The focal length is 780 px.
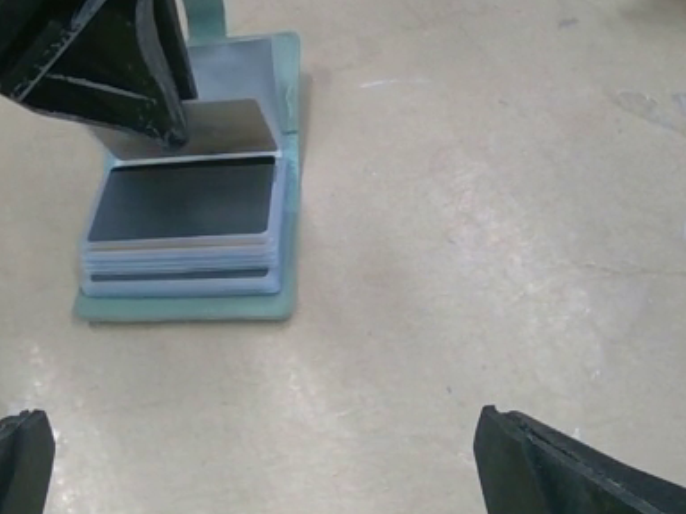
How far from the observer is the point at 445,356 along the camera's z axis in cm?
34.1

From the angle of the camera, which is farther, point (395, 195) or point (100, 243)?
point (395, 195)

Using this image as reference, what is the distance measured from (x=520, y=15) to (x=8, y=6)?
0.902ft

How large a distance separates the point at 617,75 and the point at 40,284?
0.310 m

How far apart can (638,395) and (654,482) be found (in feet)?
0.778

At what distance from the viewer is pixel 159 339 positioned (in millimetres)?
357

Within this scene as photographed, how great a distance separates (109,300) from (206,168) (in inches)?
3.07

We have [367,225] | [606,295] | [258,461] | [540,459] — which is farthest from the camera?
[367,225]

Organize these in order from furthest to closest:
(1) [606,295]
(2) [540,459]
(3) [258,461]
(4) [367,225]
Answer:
(4) [367,225] → (1) [606,295] → (3) [258,461] → (2) [540,459]

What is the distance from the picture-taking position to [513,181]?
380 mm

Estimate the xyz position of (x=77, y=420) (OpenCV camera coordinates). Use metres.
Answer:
(-0.121, 0.074, 0.342)

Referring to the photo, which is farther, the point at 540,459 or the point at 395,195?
the point at 395,195

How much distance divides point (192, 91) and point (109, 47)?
0.066m

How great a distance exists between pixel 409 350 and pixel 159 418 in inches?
4.51

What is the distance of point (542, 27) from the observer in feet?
1.394

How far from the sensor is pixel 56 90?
0.987 feet

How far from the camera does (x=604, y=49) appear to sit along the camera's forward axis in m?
0.413

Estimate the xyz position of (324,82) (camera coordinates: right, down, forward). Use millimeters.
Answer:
(-11, -94, 422)

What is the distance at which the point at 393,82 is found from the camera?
0.417 m

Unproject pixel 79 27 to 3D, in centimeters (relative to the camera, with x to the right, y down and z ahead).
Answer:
(-9.4, -8.2, 27.0)

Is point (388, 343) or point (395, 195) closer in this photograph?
point (388, 343)

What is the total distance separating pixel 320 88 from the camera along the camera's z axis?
1.380 ft

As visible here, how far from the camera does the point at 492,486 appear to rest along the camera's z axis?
0.143 meters
